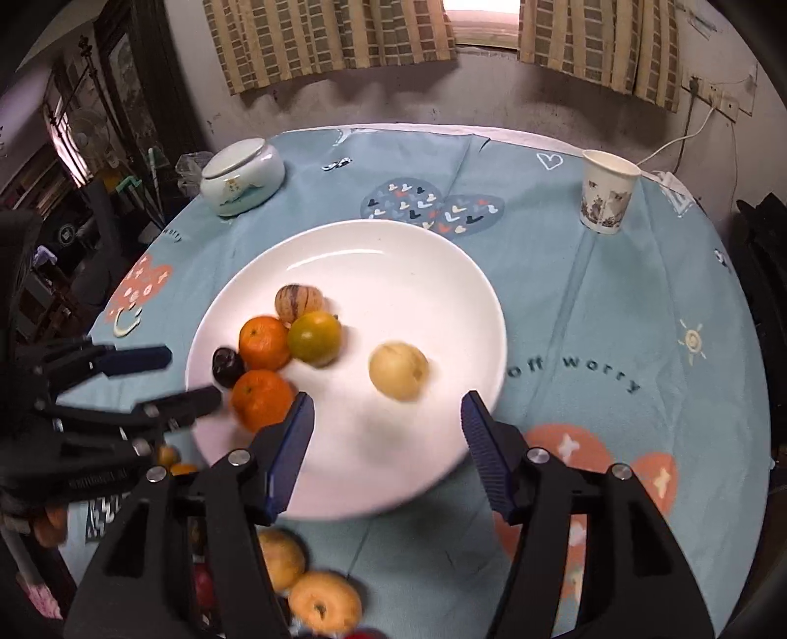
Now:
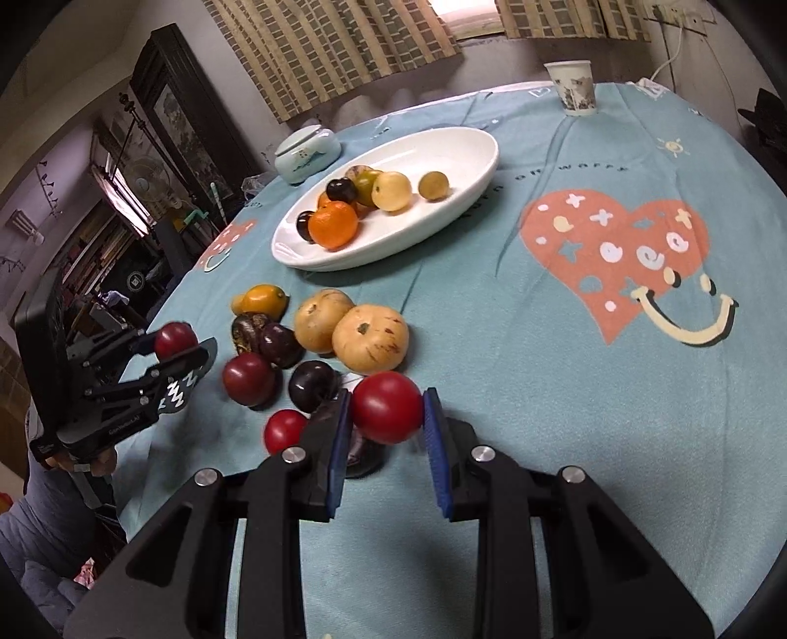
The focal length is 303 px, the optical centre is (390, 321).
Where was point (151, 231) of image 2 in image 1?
[87, 184]
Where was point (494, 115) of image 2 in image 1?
[491, 190]
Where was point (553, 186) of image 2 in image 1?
[550, 406]
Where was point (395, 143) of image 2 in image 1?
[354, 226]
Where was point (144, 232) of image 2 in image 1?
[81, 183]
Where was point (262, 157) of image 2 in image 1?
[207, 125]
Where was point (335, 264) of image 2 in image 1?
hidden
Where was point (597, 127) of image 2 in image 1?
[618, 271]
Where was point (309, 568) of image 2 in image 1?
out of view
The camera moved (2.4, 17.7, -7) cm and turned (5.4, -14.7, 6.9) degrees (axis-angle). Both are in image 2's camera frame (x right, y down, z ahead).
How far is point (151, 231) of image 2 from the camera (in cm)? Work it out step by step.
In image 1: (87, 184)
Lens distortion: too large to triangulate
Depth by eye ≈ 269.2 cm
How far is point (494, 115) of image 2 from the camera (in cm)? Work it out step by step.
In image 1: (491, 190)
Lens distortion: too large to triangulate
Depth by eye ≈ 37.3 cm
